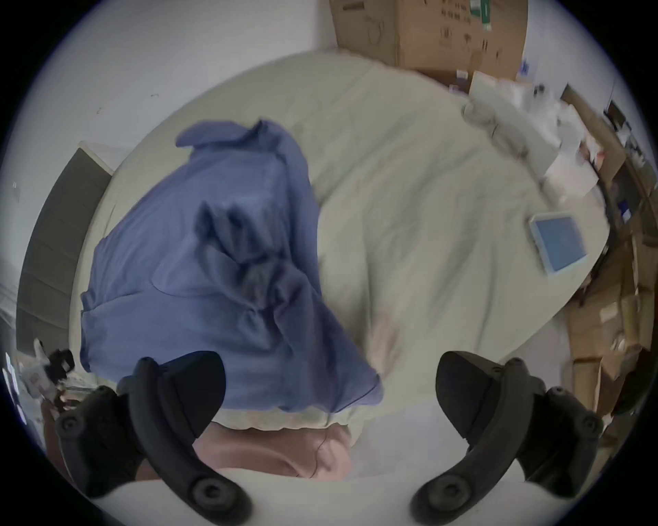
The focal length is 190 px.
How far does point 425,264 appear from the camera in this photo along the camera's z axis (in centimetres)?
16.2

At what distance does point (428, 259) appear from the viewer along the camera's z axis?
0.16 m

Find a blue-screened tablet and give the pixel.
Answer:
[558, 246]

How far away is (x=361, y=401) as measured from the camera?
0.13m

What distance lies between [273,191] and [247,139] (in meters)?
0.13

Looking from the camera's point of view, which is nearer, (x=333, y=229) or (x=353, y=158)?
(x=333, y=229)

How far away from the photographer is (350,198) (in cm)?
19.6

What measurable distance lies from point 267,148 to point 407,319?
0.899ft

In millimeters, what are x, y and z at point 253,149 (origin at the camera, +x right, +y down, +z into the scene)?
(-111, -168, 243)

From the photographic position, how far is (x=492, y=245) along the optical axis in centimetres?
15.4

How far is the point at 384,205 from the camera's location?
18.8cm

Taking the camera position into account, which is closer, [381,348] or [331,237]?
[381,348]

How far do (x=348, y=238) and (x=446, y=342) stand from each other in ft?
0.43

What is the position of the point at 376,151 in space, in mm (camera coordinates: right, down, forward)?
(61, -141, 216)

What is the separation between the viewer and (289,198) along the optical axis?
21.2 centimetres

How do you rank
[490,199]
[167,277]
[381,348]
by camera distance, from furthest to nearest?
[167,277]
[490,199]
[381,348]

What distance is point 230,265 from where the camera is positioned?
8.39 inches

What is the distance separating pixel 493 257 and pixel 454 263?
50mm
